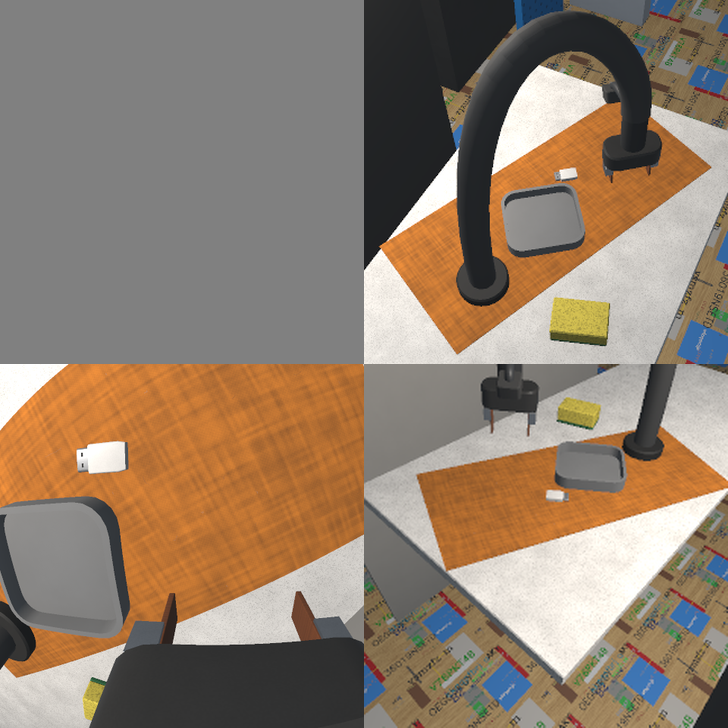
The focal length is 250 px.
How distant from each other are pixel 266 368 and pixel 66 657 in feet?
1.217

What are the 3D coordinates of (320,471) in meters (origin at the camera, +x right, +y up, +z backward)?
(0.109, 0.061, -0.173)

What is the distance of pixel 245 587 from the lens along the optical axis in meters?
0.218

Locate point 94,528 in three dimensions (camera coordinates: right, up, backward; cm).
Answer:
(-7.6, 1.5, -20.8)

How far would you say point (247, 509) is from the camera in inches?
7.56

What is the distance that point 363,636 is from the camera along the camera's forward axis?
15.08 inches

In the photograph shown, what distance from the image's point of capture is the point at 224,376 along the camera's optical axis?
0.513ft

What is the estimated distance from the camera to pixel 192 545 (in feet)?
0.683

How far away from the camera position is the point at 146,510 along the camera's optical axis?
7.92 inches

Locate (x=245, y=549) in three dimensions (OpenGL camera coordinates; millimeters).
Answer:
(53, -3, -205)

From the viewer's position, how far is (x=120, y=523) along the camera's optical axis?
208 millimetres

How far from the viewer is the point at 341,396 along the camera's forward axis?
0.148 meters

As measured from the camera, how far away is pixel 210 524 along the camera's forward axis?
0.200m
